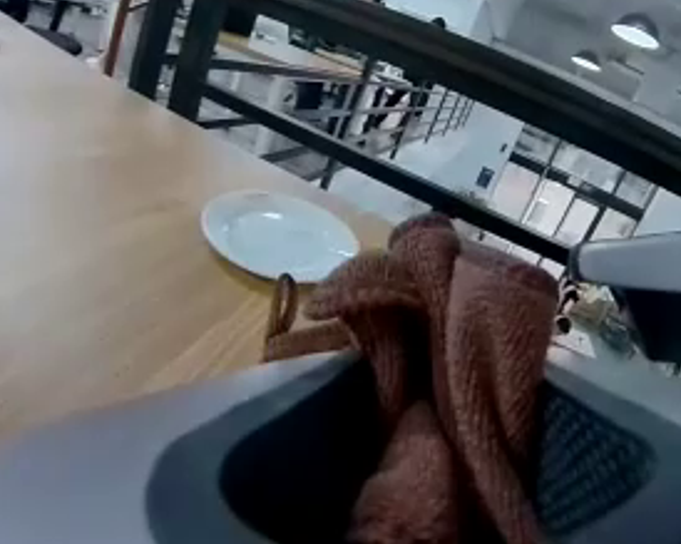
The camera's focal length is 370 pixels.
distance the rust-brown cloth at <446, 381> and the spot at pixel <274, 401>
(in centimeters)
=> 4.4
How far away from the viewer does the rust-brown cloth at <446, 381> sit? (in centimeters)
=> 10.1
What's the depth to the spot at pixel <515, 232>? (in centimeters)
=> 54.7
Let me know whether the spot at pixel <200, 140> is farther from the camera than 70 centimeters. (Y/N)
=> N
